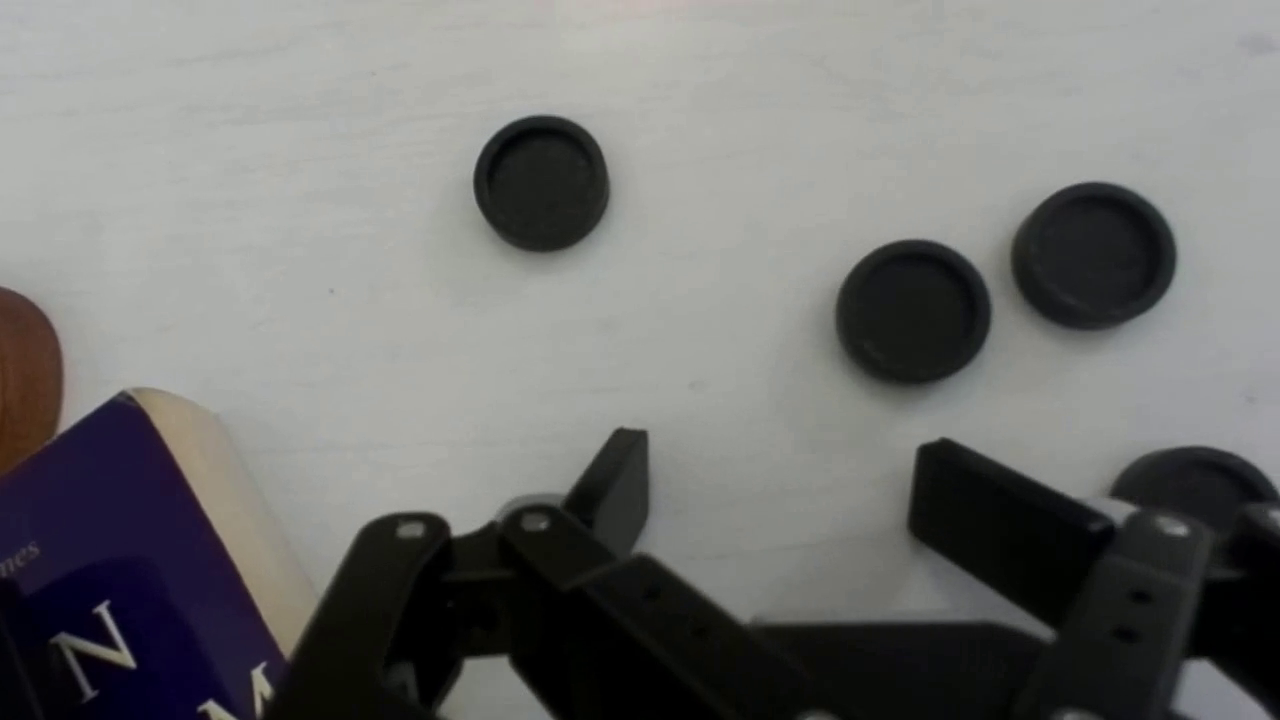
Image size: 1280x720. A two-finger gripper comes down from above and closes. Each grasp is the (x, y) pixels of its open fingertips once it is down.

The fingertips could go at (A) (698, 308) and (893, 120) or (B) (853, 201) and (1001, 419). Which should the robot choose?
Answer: B

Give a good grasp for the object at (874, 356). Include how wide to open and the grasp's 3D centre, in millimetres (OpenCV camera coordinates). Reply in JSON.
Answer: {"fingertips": [[859, 411], [948, 224]], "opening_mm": 47, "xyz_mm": [56, -11, 160]}

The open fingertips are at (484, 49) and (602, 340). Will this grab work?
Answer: Yes

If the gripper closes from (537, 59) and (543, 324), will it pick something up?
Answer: Yes

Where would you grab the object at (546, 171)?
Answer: [[449, 245], [642, 131]]

